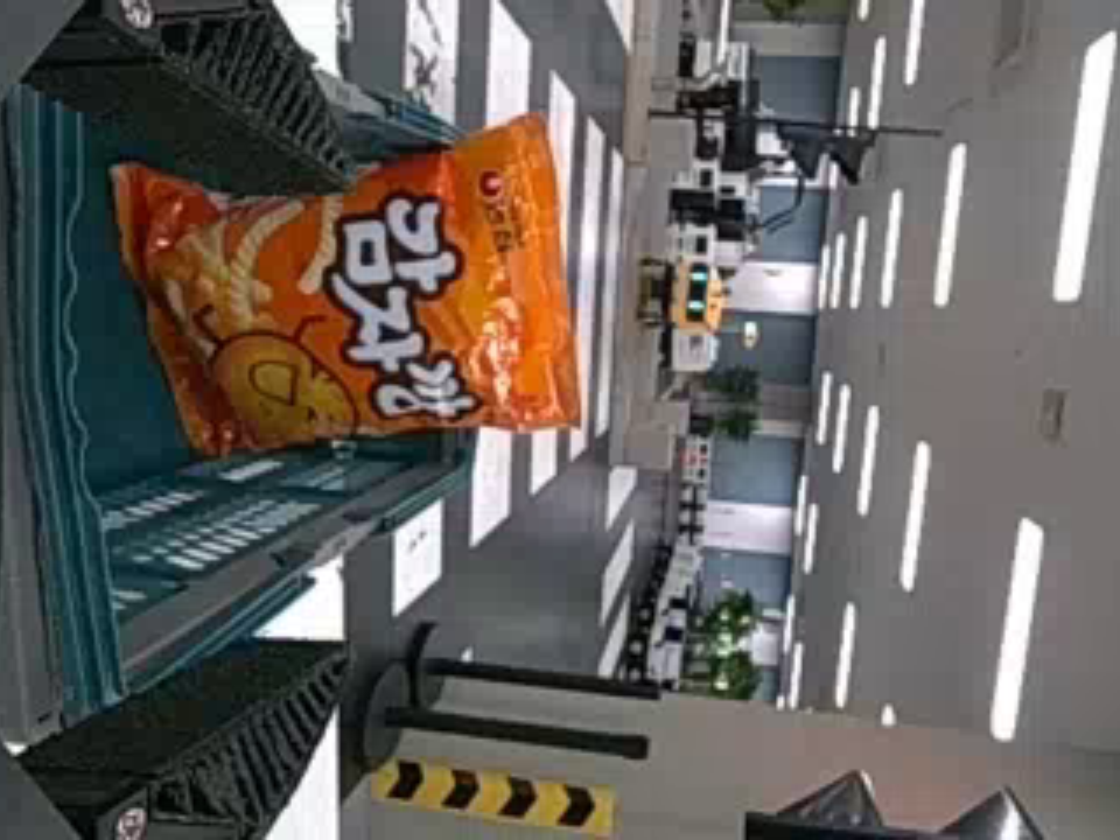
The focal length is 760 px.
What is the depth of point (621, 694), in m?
2.735
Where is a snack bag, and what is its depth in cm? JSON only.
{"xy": [362, 309], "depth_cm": 38.2}
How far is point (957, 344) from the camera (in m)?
5.587
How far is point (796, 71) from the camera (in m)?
11.756
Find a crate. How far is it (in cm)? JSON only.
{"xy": [176, 544], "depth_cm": 31.3}
